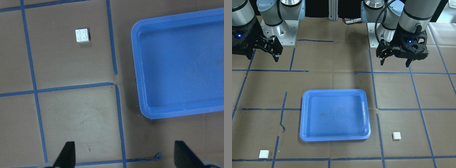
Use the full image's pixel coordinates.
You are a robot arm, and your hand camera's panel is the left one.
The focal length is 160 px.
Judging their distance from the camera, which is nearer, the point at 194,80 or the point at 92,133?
the point at 194,80

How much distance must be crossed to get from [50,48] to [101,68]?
0.516 ft

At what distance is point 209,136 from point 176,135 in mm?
96

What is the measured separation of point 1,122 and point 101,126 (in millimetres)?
307

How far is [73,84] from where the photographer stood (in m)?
0.474

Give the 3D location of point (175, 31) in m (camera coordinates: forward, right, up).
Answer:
(0.446, 0.171, 0.148)

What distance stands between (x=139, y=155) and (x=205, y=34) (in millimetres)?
393

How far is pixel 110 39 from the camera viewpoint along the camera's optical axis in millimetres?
457

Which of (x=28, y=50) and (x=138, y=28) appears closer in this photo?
(x=138, y=28)

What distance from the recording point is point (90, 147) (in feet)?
1.614

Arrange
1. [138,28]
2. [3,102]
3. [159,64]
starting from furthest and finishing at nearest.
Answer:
[3,102] > [159,64] > [138,28]

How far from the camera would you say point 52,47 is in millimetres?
466

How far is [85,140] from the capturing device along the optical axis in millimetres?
490

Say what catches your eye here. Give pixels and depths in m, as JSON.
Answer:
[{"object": "block", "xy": [82, 35], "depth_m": 0.444}, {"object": "tray", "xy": [181, 66], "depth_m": 0.455}]

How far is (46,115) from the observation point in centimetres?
48.7

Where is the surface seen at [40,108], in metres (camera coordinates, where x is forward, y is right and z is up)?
(0.485, -0.217, -0.072)

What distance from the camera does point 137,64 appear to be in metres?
0.431

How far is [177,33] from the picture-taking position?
1.465ft
